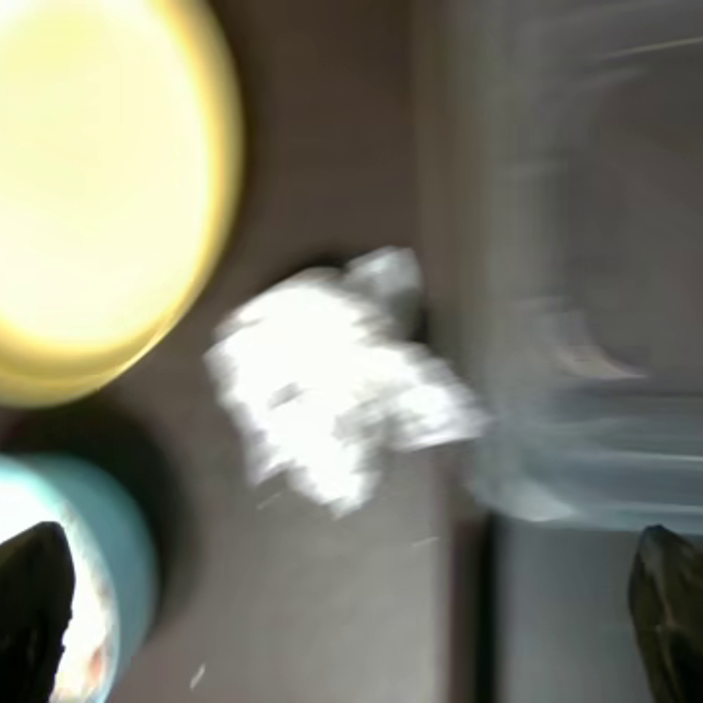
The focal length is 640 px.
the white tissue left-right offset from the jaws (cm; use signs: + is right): -0.4
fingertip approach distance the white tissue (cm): 11.9
